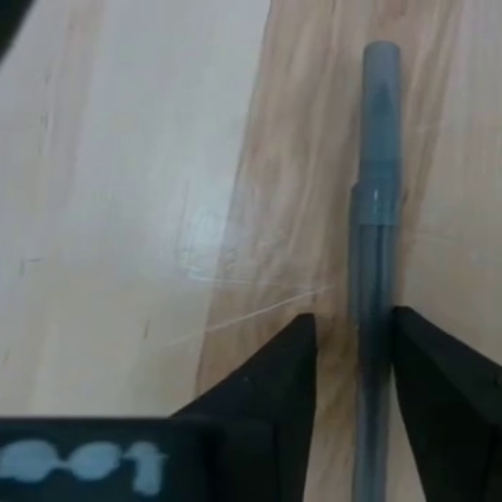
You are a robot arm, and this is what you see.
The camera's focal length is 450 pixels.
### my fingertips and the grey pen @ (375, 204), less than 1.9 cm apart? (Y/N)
N

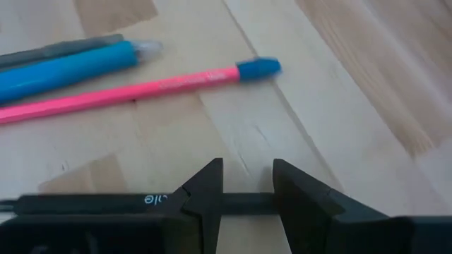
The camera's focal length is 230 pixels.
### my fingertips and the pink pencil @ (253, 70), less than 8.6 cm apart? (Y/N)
Y

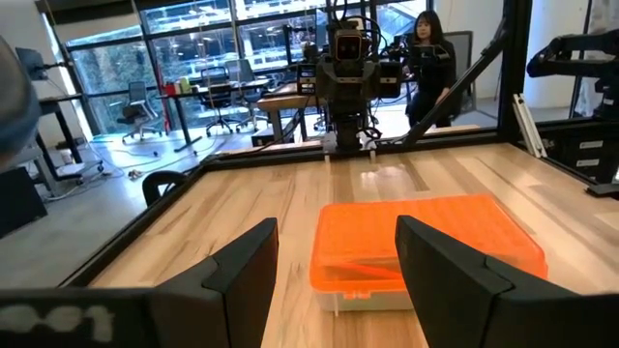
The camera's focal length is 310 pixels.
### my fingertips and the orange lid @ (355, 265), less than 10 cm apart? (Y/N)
N

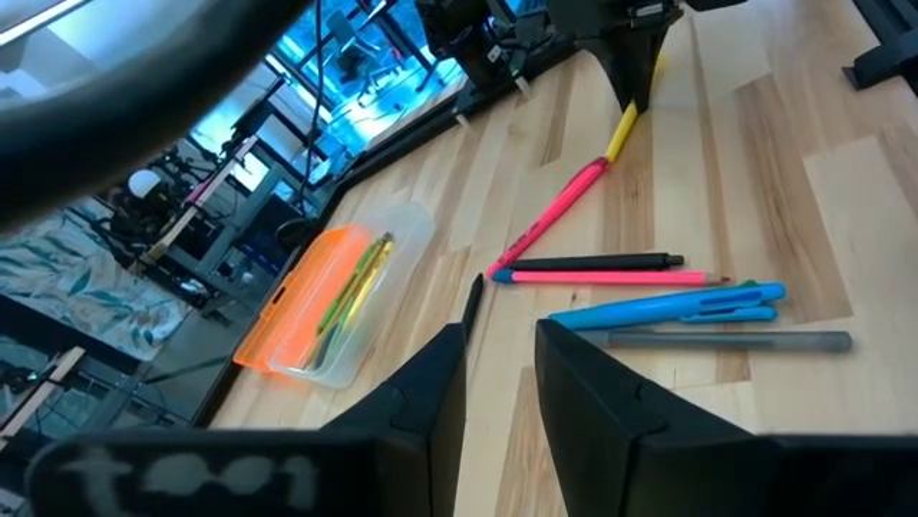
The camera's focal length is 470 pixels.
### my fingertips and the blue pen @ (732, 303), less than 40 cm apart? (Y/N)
Y

